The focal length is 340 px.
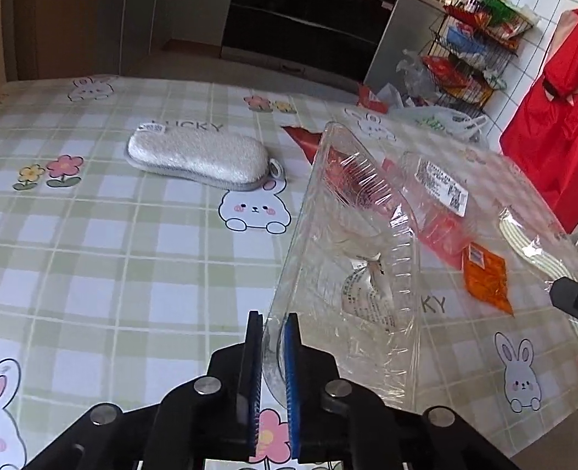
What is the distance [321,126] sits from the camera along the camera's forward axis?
490 mm

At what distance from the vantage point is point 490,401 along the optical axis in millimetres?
247

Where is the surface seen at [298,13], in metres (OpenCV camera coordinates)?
(0.073, -1.267, 1.637)

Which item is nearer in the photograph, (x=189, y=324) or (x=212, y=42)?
(x=189, y=324)

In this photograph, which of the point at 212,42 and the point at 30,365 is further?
the point at 212,42

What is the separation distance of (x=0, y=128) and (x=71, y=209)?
0.211 m

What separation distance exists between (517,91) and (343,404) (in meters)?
1.641

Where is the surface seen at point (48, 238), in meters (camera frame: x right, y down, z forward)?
(-0.203, 0.003, 0.234)

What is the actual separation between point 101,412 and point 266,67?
211.8 cm

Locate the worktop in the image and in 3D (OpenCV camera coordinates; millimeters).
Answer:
(54, 253), at (-190, 16, 226)

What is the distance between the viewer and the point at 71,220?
253mm

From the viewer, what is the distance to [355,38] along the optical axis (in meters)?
1.736

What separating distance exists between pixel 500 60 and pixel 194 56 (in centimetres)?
167.3

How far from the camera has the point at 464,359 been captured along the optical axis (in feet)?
0.897

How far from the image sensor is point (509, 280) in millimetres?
376

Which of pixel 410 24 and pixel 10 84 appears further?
pixel 410 24

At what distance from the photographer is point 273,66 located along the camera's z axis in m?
1.886

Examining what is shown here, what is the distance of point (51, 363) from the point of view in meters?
0.173

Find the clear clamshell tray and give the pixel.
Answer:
(355,264)
